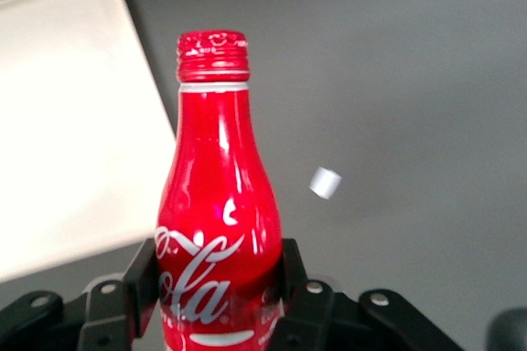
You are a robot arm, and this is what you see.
<question>Given that the small white scrap won't move, must the bottle go left or right to reach it?</question>
<answer>right</answer>
<question>The small white scrap stays put; to reach it, must the bottle move farther from the camera or closer to it?</question>
<answer>farther</answer>
<question>Is the small white scrap narrow enough to fit between the fingers when they open to 2 cm? Answer yes or no.</question>
<answer>no</answer>
